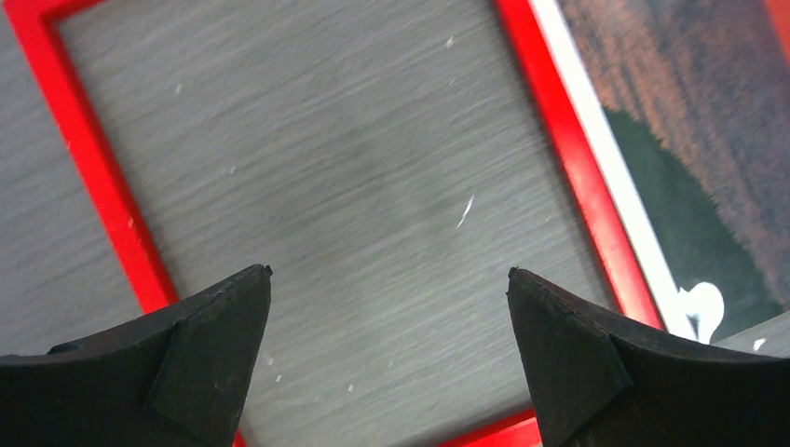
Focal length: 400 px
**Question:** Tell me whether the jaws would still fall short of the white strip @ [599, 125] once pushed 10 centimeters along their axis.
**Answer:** yes

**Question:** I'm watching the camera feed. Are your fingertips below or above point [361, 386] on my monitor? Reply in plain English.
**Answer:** The fingertips appear above point [361, 386] in the photo.

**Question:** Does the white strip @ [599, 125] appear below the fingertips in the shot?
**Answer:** No.

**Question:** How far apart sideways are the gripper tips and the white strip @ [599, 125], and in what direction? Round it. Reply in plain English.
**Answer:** The lateral move that lines the hand up with the white strip @ [599, 125] is 15 centimeters to the right.

